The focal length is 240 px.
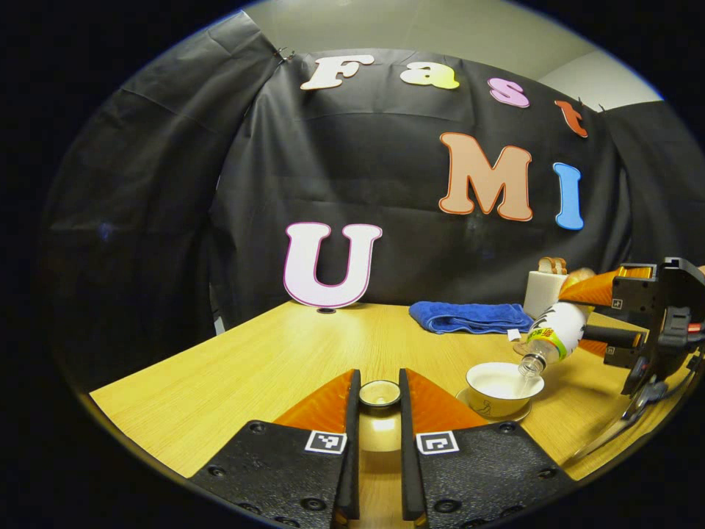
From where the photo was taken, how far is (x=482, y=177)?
24.31 inches

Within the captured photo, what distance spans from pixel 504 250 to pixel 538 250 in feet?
0.472

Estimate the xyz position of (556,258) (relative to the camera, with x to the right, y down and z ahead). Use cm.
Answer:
(58.5, -2.4, 49.3)

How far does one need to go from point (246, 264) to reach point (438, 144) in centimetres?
75.0

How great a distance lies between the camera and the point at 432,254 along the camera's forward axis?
0.678 metres

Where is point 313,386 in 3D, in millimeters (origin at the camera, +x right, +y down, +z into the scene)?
(-50, 161, 240)

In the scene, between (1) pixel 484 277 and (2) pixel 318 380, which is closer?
(2) pixel 318 380

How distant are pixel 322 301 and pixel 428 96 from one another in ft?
2.968

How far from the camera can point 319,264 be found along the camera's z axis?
726mm

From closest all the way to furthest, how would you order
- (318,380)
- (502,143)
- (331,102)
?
(318,380)
(502,143)
(331,102)

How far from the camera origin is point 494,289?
653mm

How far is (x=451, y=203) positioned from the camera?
2.125 feet

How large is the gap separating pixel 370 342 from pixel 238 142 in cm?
78.5

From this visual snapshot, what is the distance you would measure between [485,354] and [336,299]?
43.1 cm

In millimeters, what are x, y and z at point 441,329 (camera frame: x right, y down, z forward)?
(193, 162, 469)

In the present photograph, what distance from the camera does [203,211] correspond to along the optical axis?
1.941 feet

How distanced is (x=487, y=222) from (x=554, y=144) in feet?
1.828

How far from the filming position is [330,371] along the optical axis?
0.933 feet

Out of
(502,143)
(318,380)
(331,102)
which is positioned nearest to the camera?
(318,380)

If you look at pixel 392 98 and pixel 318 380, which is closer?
pixel 318 380

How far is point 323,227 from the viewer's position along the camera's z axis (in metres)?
0.715

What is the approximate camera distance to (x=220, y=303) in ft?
2.246
